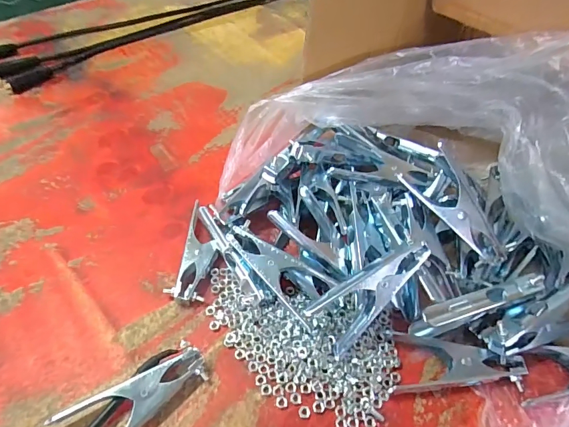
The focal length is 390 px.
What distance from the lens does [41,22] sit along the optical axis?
0.824 m

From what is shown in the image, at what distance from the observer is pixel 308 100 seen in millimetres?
471

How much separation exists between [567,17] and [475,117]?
14.2 centimetres

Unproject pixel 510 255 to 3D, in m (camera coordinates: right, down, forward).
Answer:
(0.257, 0.048, 0.449)

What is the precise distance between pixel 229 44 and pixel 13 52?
1.337 feet

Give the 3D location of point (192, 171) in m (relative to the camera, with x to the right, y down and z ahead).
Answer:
(-0.132, -0.060, 0.557)

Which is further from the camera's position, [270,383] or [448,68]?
[448,68]

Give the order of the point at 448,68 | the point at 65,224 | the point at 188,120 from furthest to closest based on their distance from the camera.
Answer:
the point at 188,120 → the point at 65,224 → the point at 448,68

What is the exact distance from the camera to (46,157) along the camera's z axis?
56.1 cm

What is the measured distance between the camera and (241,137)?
0.465 metres

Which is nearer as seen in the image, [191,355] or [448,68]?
[191,355]

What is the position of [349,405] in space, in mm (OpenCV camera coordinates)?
(60, 180, 366)

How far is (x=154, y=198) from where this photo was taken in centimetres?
52.2

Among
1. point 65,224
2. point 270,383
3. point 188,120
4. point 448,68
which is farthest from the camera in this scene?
point 188,120

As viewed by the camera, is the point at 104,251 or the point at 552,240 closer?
the point at 552,240

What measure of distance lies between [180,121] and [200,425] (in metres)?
0.448

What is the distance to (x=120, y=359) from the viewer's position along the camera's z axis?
1.278 ft

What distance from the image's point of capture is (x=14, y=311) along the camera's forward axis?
418 mm

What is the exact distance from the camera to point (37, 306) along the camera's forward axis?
424mm

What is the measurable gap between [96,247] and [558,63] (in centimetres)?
55.9

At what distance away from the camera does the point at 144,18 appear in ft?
2.804

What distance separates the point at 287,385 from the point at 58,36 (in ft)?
2.686

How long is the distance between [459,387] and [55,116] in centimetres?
68.1
